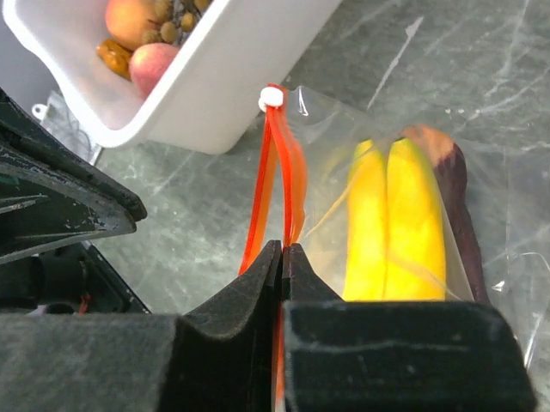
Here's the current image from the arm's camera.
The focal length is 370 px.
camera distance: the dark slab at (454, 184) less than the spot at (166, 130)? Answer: yep
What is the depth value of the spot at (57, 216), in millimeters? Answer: 171 millimeters
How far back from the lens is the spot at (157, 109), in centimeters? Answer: 29.2 centimeters
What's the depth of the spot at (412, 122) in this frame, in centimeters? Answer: 33.3 centimeters
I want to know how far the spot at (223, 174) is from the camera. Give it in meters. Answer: 0.436 meters
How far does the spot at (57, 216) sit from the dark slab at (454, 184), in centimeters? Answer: 26.2 centimeters
